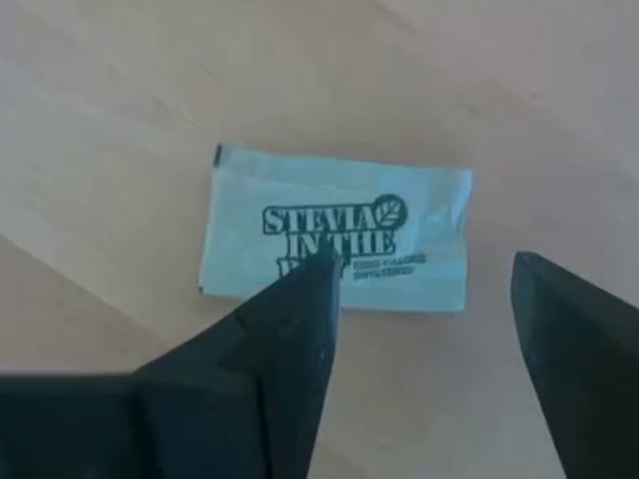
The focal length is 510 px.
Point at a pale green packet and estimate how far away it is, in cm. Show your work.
Pixel: (387, 209)
Edge pixels: (209, 219), (465, 245)
Apparent span = sqrt((465 - 209)^2 + (245 - 219)^2) = 257 px
Real span: about 6.1 cm
Distance from the camera = focal length * real span / apparent span = 510 * 6.1 / 257 = 12.1 cm
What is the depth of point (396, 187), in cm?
12.1
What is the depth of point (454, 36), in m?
0.124
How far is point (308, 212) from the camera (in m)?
0.121
